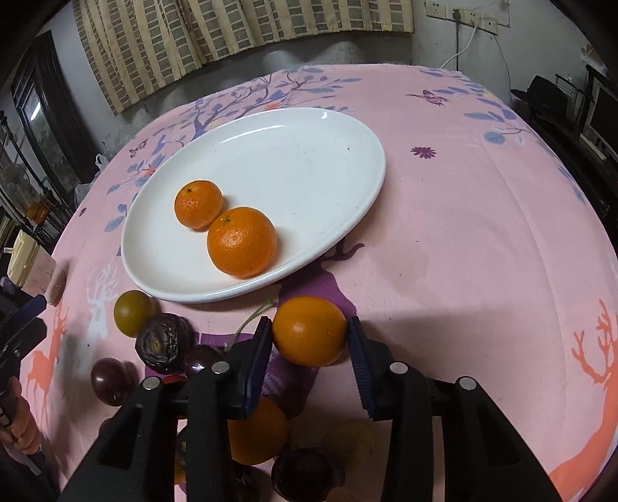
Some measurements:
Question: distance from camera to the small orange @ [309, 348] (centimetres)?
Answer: 10.7

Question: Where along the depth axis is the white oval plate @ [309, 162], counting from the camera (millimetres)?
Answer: 221

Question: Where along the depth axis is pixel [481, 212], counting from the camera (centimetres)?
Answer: 15.1

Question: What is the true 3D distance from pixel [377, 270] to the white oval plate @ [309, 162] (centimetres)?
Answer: 13.5

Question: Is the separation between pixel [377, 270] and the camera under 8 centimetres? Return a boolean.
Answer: false

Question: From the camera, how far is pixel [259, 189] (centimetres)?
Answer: 21.3

